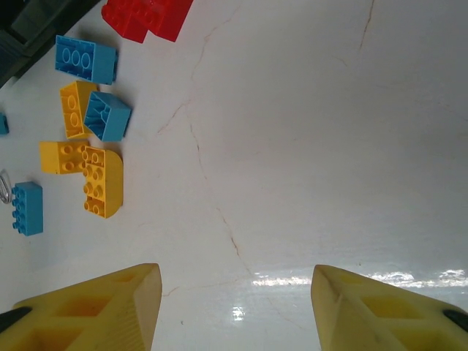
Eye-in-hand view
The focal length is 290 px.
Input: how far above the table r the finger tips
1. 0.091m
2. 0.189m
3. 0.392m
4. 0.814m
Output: 1. 0.091m
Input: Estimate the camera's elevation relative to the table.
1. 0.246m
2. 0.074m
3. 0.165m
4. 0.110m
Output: 3. 0.165m
